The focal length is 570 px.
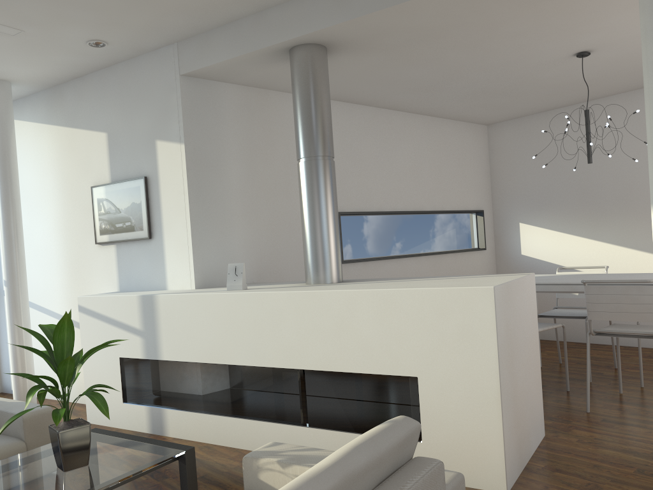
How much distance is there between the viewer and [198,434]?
10.5ft

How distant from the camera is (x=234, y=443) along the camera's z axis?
3063mm

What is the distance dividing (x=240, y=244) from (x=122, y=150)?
3.43ft

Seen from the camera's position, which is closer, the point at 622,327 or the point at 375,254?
the point at 622,327

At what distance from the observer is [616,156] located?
4.94m

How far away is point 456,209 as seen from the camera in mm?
5466

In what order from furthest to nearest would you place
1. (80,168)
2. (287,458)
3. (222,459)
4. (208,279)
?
(80,168), (208,279), (222,459), (287,458)

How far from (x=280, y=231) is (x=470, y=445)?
2.17 m

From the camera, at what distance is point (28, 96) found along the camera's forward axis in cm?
444

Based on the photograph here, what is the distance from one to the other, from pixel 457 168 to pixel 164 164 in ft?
9.74

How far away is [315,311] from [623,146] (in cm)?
361

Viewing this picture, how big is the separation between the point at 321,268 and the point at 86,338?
1.69m

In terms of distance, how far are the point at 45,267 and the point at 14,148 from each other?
3.09 feet

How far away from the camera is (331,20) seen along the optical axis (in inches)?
116

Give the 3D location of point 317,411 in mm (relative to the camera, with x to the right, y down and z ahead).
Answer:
(-45, 742, 2771)

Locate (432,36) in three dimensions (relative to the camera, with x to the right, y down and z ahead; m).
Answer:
(0.60, -1.26, 3.20)

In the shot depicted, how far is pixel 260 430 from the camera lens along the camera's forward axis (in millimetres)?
2964

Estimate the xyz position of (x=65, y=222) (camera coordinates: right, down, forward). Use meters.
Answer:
(-1.98, -0.28, 4.28)

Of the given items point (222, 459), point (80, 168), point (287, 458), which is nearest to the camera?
point (287, 458)

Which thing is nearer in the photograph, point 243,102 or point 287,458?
point 287,458

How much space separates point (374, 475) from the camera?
4.49 ft

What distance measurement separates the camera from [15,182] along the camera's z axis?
4.08 meters

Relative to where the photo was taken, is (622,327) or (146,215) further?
(146,215)
